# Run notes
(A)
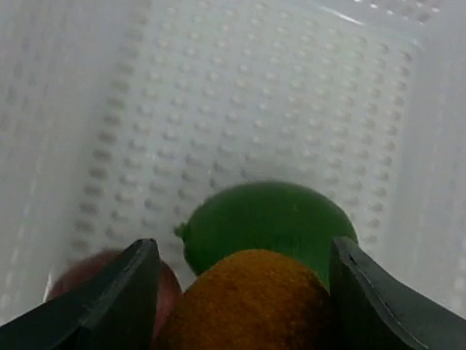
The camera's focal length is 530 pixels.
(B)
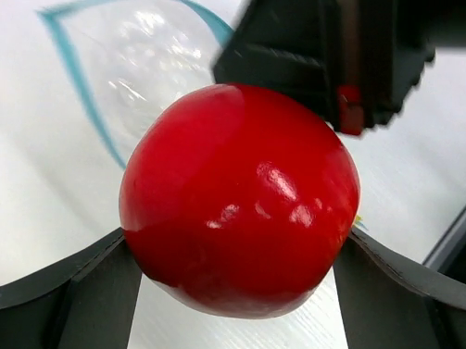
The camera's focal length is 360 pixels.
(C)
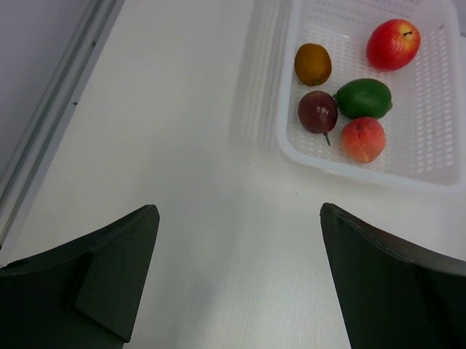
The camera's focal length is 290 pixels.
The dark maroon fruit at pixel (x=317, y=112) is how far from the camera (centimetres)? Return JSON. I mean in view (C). {"result_cm": 41.2}
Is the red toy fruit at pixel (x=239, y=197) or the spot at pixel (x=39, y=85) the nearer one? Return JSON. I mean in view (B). {"result": "red toy fruit at pixel (x=239, y=197)"}
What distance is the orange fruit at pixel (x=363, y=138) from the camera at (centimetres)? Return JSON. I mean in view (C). {"result_cm": 40.4}
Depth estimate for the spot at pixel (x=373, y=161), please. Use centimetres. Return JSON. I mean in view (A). {"result_cm": 31.3}
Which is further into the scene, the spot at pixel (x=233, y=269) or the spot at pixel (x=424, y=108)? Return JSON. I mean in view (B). {"result": "spot at pixel (x=424, y=108)"}
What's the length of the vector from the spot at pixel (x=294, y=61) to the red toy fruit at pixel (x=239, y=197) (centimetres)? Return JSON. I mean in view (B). {"result_cm": 8.5}
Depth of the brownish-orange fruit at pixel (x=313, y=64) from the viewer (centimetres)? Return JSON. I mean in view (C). {"result_cm": 44.2}
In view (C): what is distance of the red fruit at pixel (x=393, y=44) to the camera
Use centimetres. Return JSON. {"result_cm": 45.0}
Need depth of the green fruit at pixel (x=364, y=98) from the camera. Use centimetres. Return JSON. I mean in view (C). {"result_cm": 42.3}
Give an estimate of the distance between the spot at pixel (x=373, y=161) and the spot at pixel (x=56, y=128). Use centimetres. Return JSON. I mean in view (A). {"result_cm": 17.9}
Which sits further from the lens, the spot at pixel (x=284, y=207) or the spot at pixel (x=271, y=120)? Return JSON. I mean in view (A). {"result": "spot at pixel (x=271, y=120)"}
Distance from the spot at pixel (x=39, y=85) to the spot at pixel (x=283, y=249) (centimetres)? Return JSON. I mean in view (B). {"result_cm": 27.7}
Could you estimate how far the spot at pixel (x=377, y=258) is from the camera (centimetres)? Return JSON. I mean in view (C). {"result_cm": 8.8}
